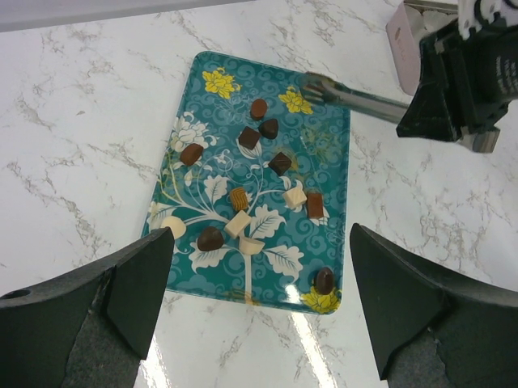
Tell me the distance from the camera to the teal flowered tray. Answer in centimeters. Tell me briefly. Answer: 41.6 cm, roughly.
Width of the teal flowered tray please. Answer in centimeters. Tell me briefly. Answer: Best guess: 26.8 cm.
